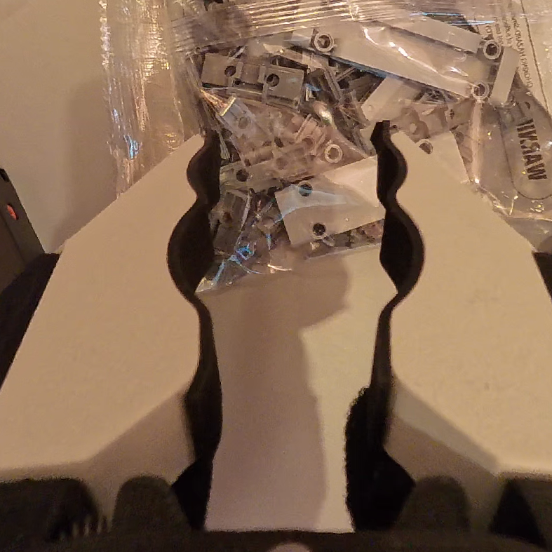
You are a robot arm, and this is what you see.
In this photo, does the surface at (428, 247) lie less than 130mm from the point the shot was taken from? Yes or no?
yes

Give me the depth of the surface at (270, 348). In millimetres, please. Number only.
236

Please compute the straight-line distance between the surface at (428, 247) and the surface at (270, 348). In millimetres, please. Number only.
149

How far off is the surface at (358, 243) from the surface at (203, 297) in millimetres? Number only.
66

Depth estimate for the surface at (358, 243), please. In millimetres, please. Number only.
227

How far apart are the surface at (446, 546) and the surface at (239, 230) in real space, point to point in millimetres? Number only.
171

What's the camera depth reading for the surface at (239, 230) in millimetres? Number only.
219

